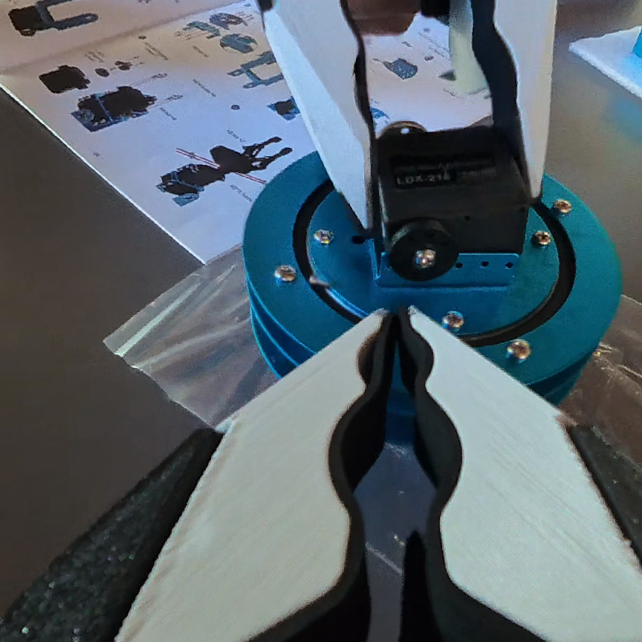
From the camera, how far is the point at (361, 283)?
Roughly 0.178 m.

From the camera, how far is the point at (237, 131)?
Roughly 0.369 m.

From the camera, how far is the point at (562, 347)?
Roughly 0.161 m.

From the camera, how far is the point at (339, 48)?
Roughly 0.173 m.

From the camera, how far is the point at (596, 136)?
Roughly 0.372 m.

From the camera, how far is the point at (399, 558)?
Roughly 0.195 m.

